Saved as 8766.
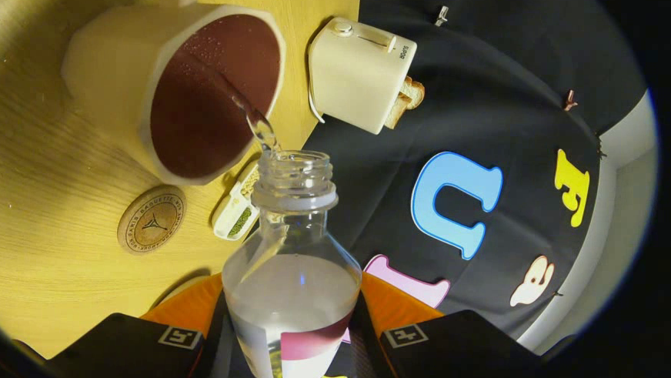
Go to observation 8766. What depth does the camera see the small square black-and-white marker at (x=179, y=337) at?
60 millimetres
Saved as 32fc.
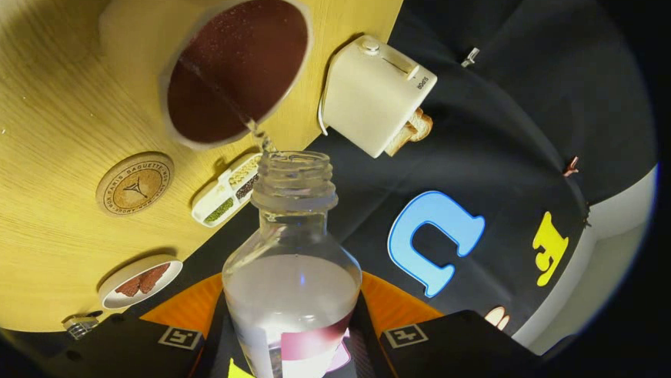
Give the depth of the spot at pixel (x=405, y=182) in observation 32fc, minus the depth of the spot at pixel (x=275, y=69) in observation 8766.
610 millimetres
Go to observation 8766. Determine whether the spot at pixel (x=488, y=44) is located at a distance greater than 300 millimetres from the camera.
yes
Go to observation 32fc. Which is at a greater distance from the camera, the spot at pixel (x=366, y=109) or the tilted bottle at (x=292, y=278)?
the spot at pixel (x=366, y=109)
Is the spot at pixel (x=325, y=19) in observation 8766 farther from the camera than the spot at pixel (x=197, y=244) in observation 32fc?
no
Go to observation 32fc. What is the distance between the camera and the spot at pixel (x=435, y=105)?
782 millimetres
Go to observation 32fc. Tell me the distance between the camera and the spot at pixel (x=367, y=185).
695 millimetres
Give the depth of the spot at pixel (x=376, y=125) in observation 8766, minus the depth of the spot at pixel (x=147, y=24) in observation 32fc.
405 millimetres
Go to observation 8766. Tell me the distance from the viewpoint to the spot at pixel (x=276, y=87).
109 millimetres
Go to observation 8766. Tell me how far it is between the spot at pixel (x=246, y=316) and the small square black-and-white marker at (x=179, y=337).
31 millimetres
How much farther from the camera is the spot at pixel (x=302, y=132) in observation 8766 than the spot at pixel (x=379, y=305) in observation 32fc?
429 millimetres
